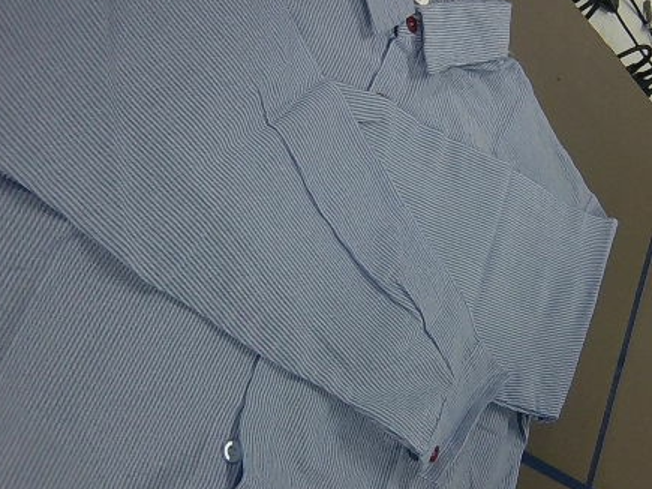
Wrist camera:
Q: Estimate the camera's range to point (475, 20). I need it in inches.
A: 21.7 inches
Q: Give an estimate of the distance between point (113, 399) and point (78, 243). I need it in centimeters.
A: 8.5 centimeters
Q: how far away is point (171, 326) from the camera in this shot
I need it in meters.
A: 0.402 meters
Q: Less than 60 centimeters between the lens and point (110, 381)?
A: yep
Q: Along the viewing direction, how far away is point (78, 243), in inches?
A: 14.6 inches
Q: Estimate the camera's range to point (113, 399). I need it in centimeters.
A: 38.0 centimeters
